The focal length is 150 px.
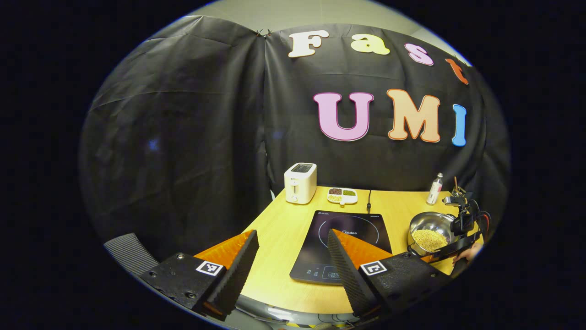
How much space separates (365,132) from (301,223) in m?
0.584

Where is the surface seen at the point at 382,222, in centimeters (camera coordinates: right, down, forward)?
(31.3, 21.8, 41.4)

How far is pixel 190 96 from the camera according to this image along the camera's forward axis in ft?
1.266

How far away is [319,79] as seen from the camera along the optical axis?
2.174 ft

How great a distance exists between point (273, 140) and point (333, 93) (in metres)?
0.465

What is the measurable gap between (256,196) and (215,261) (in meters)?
0.816

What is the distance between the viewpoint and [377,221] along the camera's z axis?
1.387 feet

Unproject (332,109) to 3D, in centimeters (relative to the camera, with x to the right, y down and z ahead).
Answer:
(20.7, -34.4, 69.4)

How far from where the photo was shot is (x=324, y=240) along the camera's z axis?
372 mm

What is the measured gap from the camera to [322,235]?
0.396m

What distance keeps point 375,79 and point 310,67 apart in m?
0.371

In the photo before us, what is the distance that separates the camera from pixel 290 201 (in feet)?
2.154

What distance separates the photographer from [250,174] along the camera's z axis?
0.798 m

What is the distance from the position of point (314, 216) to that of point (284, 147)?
1.623 feet

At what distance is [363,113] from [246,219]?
3.029ft

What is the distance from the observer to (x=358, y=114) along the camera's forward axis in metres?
0.653

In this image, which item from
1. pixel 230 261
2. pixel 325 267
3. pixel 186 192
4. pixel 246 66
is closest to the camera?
pixel 230 261

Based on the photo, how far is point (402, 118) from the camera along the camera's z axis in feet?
1.844

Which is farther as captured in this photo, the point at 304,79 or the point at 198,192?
the point at 304,79

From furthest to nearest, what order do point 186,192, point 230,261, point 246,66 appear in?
point 246,66, point 186,192, point 230,261

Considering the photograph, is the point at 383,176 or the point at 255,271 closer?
the point at 255,271

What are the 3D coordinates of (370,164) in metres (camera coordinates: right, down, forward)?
(0.416, -0.017, 0.710)

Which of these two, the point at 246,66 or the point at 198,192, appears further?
the point at 246,66
